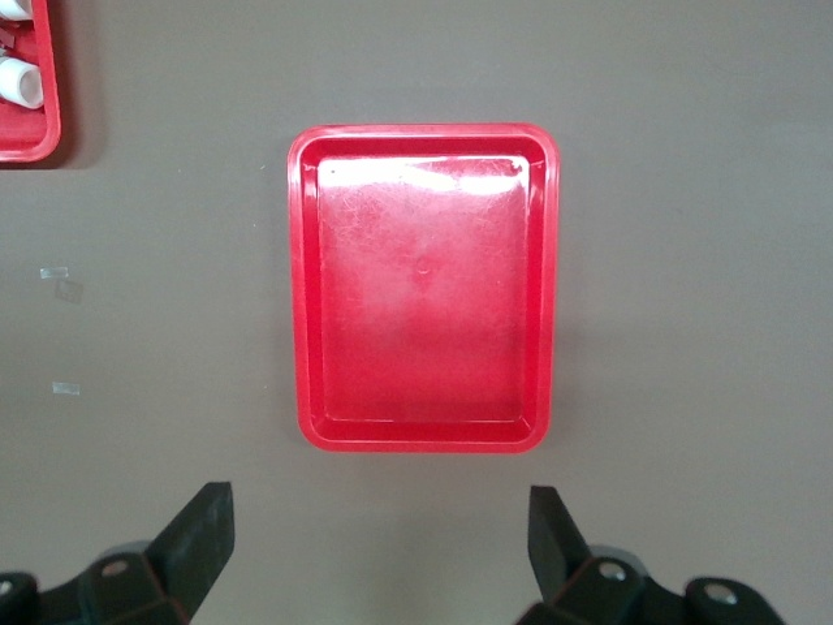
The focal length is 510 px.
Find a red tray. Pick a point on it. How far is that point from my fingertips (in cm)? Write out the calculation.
Where the fingertips would meet: pixel (386, 498), depth ≈ 16.4 cm
Red tray: pixel (423, 227), depth ≈ 52.2 cm
Forward = object depth − fingertip depth = 52.2 − 16.4 = 35.8 cm
Right of the fingertips ≈ 1.5 cm
Down from the fingertips ≈ -15.0 cm
Distance = √(forward² + right² + down²) = √(35.8² + 1.5² + (-15.0)²) = 38.8 cm
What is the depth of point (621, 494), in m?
0.561
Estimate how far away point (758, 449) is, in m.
0.547
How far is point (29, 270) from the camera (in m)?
0.546
